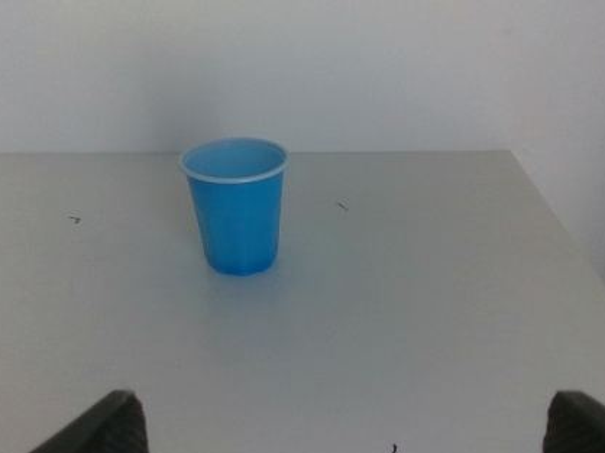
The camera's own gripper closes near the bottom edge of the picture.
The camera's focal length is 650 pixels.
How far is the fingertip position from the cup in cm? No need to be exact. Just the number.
33
